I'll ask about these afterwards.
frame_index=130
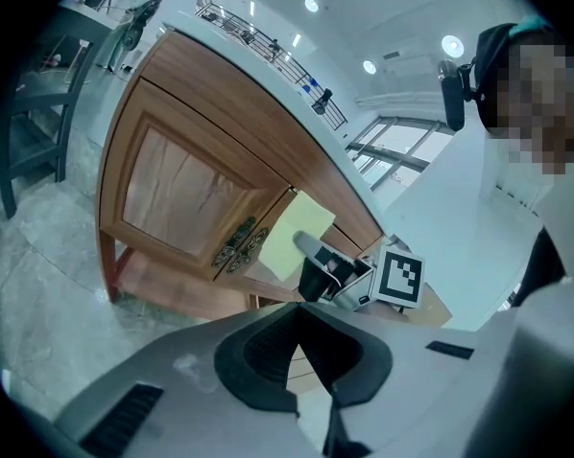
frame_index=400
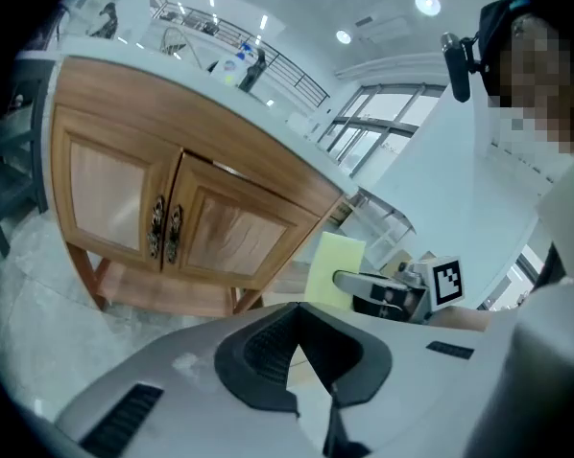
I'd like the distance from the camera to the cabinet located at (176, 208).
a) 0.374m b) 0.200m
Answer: b
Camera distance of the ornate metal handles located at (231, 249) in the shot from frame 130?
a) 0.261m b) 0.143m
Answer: a
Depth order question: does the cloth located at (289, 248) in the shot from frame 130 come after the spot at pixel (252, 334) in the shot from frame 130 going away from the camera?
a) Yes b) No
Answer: a
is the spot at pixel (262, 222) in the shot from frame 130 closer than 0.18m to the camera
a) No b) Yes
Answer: a
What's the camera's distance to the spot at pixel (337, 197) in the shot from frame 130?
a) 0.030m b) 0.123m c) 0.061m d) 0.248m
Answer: d
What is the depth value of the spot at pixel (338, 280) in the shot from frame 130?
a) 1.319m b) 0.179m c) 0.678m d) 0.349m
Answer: b
